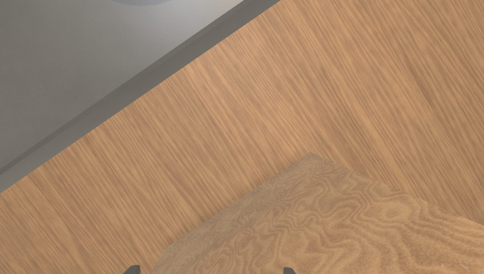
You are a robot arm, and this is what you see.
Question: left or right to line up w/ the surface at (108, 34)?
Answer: left

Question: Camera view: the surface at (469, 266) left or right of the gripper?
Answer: right

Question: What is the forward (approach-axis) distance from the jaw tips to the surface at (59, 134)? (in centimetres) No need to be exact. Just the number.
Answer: 4

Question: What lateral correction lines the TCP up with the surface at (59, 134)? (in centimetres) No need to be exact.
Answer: 8 left

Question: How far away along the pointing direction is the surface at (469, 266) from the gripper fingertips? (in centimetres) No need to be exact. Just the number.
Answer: 8

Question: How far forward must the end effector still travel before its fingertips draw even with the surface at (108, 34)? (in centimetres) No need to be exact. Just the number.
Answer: 5

